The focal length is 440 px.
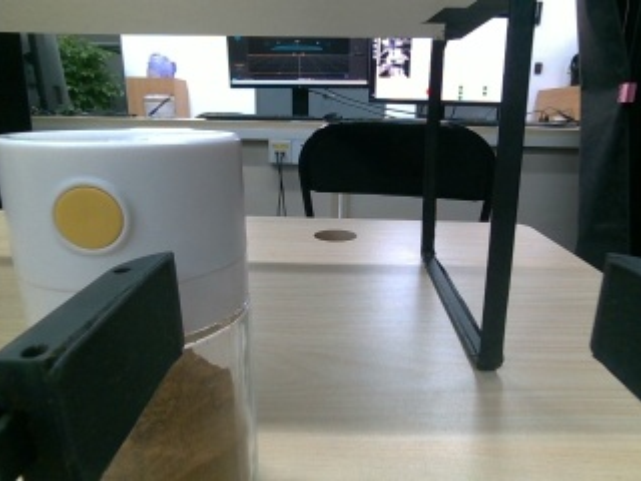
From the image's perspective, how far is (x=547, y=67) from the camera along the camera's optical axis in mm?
4258

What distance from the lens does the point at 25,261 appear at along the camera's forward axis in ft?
0.343

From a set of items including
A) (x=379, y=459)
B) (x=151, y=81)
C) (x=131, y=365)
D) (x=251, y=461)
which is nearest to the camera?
(x=131, y=365)

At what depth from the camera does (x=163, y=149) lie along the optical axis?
98mm

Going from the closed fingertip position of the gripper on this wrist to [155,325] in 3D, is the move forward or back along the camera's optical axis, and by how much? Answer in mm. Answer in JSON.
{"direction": "back", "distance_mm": 32}

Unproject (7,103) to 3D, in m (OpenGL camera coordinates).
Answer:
(-0.908, 0.399, -1.306)

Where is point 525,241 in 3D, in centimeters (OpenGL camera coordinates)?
(23.6, -0.1, -48.7)

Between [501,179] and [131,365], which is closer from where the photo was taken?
[131,365]

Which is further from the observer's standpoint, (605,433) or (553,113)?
(553,113)

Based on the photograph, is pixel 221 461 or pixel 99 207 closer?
pixel 99 207

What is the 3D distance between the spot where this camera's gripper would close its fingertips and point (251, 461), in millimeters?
91

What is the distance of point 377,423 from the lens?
7.77 inches

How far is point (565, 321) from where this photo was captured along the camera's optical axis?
293 millimetres

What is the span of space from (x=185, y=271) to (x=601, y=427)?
0.198m

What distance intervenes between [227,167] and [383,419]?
5.67 inches

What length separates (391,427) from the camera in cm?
19.5

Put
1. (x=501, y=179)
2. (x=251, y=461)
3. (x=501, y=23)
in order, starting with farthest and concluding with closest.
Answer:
(x=501, y=23) → (x=501, y=179) → (x=251, y=461)

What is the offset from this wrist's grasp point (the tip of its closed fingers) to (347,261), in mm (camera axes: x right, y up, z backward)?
(11, -14, -302)

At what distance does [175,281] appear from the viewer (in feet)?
0.304

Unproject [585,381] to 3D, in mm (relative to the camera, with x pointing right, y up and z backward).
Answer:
(143, -76, -225)

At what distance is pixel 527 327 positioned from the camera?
285 millimetres

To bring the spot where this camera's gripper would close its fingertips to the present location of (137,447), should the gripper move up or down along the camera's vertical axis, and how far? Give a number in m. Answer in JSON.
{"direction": "down", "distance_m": 0.049}

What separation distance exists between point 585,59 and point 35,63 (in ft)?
6.957

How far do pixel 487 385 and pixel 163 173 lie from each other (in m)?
0.197

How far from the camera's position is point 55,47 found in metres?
1.966

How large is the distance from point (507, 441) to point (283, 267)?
250 mm

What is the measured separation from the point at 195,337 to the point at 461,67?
6.086 feet
